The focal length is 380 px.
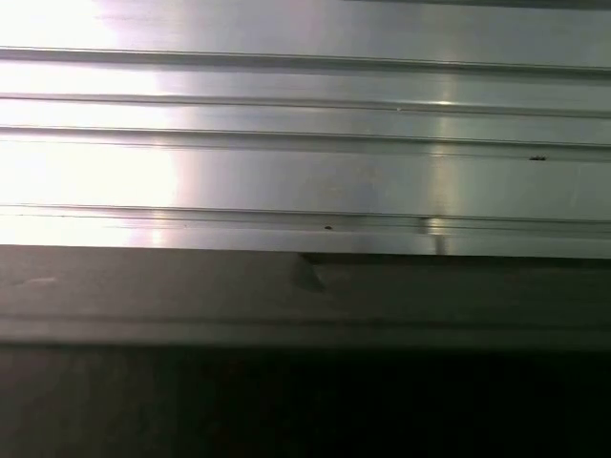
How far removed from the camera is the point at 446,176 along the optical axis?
0.676 ft

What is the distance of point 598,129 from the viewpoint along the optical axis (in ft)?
0.651

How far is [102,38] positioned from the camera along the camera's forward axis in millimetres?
188

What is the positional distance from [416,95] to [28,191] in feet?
0.681

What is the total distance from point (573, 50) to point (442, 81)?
69 mm

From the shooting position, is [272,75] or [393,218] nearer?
[272,75]

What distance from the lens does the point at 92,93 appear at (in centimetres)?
19.0

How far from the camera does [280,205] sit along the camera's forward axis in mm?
205

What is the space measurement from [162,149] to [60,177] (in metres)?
0.056

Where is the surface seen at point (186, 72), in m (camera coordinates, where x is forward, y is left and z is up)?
(0.190, 0.059, 0.081)

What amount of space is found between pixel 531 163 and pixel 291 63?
0.139m

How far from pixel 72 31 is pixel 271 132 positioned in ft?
0.366

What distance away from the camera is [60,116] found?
19.1 centimetres

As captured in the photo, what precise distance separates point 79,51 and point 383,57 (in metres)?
0.153

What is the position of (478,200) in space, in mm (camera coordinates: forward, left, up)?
(208, -97, 18)

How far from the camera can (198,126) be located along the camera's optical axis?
0.194 metres

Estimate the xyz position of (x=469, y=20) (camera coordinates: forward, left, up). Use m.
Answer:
(0.191, -0.085, 0.108)

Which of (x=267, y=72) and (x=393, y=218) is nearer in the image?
(x=267, y=72)

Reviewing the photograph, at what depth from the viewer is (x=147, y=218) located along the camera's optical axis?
0.676ft

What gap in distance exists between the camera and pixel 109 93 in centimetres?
19.0
